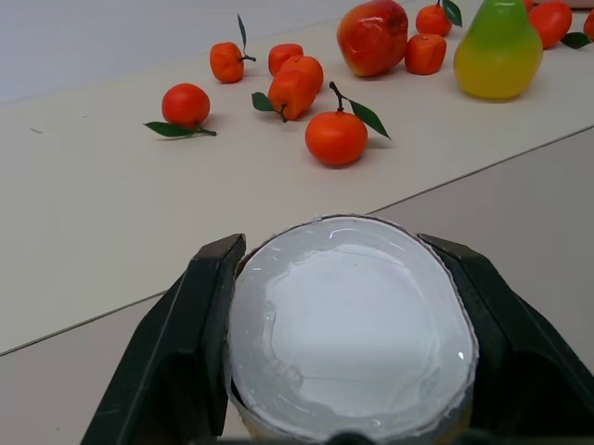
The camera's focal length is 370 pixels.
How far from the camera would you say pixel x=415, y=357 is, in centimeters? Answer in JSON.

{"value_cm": 6.5}

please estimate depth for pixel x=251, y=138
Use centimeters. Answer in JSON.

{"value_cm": 31.8}

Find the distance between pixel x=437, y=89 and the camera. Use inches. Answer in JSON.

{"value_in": 13.7}

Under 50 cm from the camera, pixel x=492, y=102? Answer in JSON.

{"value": true}

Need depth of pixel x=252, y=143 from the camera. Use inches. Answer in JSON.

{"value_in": 12.3}

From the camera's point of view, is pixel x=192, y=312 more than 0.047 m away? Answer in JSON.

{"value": true}

